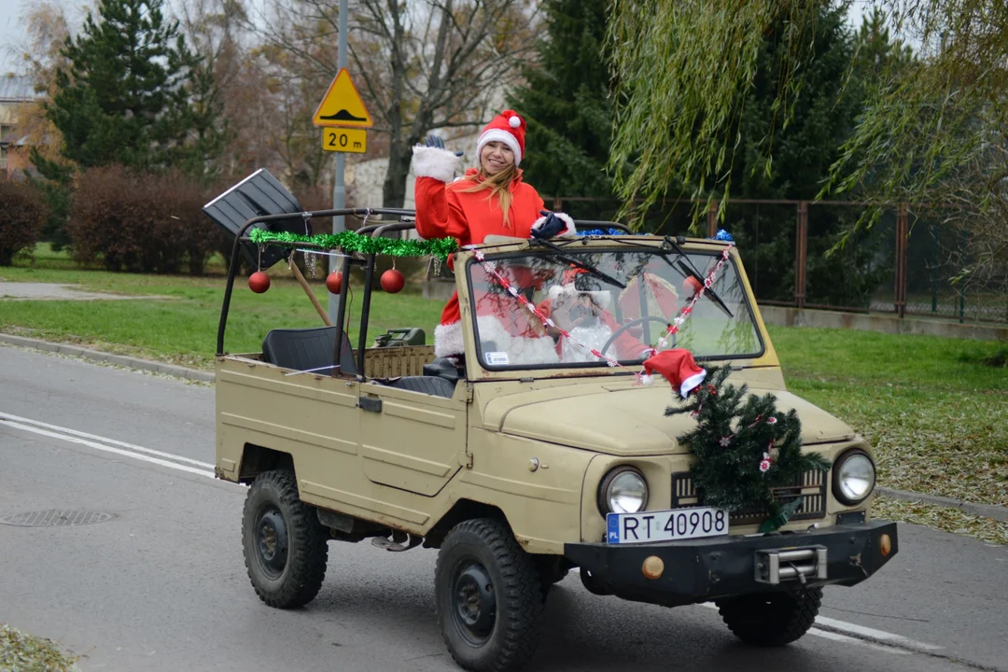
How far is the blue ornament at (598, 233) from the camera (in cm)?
1156.8
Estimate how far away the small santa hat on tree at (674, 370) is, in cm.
888.3
